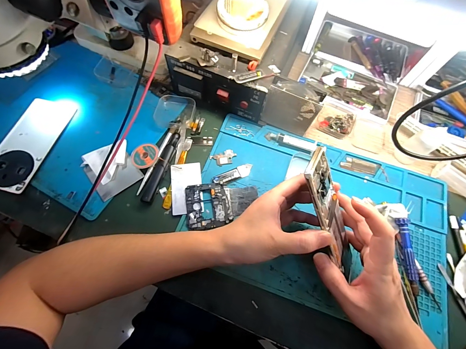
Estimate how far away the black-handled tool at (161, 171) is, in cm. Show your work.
Edges: (177, 132), (143, 202)
Real size across the view ≈ 12.1 cm
Size in pixels = √((177 − 143)² + (202 − 132)²) = 78 px
Focal length ≈ 240 px
Distance = focal length × real size ÷ size in pixels = 240 × 12.1 ÷ 78 = 37.2 cm
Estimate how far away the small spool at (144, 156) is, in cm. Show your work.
Edges: (130, 156), (158, 156)
Real size across the view ≈ 4.3 cm
Size in pixels = 158 − 130 = 28 px
Distance = focal length × real size ÷ size in pixels = 240 × 4.3 ÷ 28 = 36.9 cm
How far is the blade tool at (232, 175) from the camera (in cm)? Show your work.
Edges: (212, 180), (252, 167)
Real size across the view ≈ 6.6 cm
Size in pixels = √((252 − 212)² + (180 − 167)²) = 42 px
Distance = focal length × real size ÷ size in pixels = 240 × 6.6 ÷ 42 = 37.7 cm
